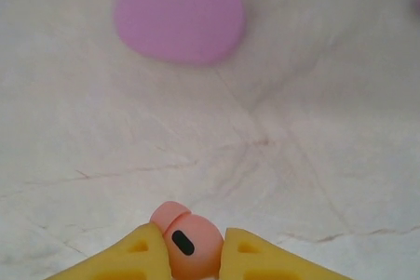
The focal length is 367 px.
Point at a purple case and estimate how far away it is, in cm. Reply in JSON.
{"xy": [180, 14], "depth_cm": 16.0}
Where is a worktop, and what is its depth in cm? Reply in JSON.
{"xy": [36, 122], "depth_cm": 20.1}
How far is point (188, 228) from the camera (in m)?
0.082
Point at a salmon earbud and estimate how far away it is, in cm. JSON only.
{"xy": [195, 245], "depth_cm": 8.0}
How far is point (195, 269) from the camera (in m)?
0.078
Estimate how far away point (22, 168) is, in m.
0.204
